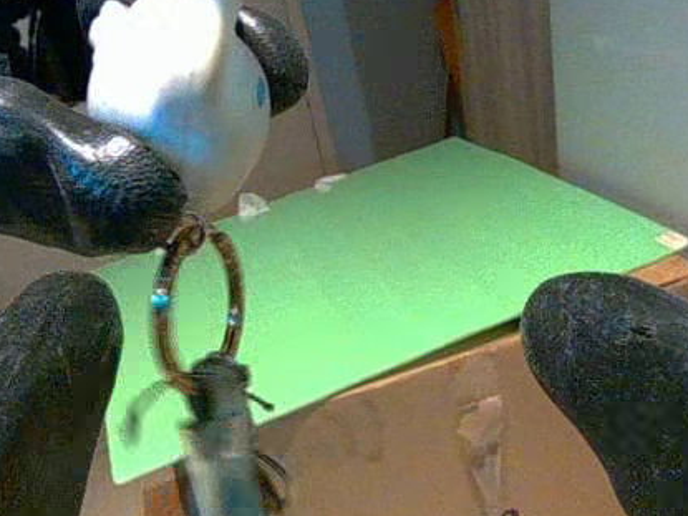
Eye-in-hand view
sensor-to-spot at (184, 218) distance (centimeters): 11.2
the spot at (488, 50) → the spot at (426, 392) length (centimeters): 63.2
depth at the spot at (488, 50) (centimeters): 104.7
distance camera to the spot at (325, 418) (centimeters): 60.4
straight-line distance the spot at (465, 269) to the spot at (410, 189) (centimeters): 19.7
